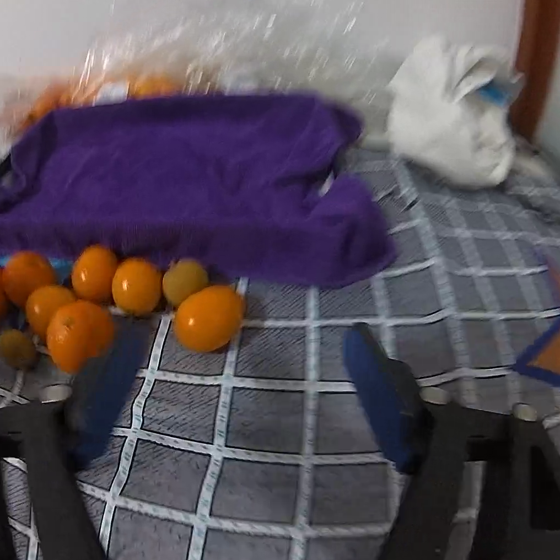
Q: Measure the straight-line distance from the cloth at pixel (216,180) to the egg-shaped orange fruit at pixel (208,319). I need it in mm.
A: 140 mm.
Q: I'd like to know the width of the egg-shaped orange fruit at pixel (208,319). I need it in mm.
A: 40 mm.
